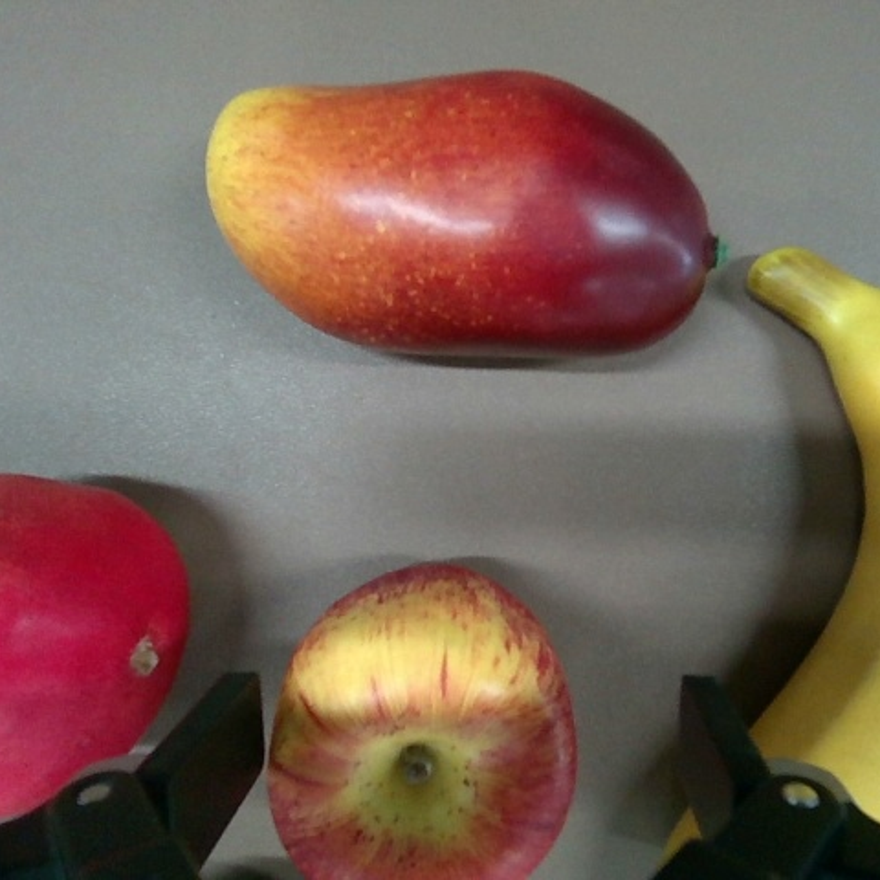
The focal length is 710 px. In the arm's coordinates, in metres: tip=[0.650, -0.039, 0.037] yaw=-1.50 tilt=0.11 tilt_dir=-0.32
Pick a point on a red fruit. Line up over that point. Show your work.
Red fruit: pixel (55, 587)
Where the gripper would land: (471, 716)
Gap right in the picture ≈ -0.084 m
Gap up in the picture ≈ 0.036 m
Picture right, in the arm's axes = (cos(yaw), sin(yaw)) = (cos(-1.50), sin(-1.50)) = (0.071, -0.997)
Picture up, in the arm's axes = (-sin(yaw), cos(yaw)) = (0.997, 0.071)
Move = gap right × picture right + gap up × picture up = -0.084 × (0.071, -0.997) + 0.036 × (0.997, 0.071) = (0.030, 0.086) m
Target = tip + move = (0.650, -0.039) + (0.030, 0.086) = (0.680, 0.047) m
Distance to move = √(0.030² + 0.086²) = 0.091 m
Lined up before moving (within 0.02 m)? 0.091 ≥ 0.02, so no
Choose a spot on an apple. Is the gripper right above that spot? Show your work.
Apple: pixel (422, 743)
Where the gripper would land: (471, 716)
Gap right in the picture ≈ -0.010 m
Gap up in the picture ≈ 0.002 m
Picture right, in the arm's axes = (cos(yaw), sin(yaw)) = (cos(-1.50), sin(-1.50)) = (0.071, -0.997)
Picture up, in the arm's axes = (-sin(yaw), cos(yaw)) = (0.997, 0.071)
Move = gap right × picture right + gap up × picture up = -0.010 × (0.071, -0.997) + 0.002 × (0.997, 0.071) = (0.001, 0.010) m
Target = tip + move = (0.650, -0.039) + (0.001, 0.010) = (0.651, -0.029) m
Distance to move = √(0.001² + 0.010²) = 0.010 m
Lined up (within 0.02 m)? 0.010 < 0.02, so yes
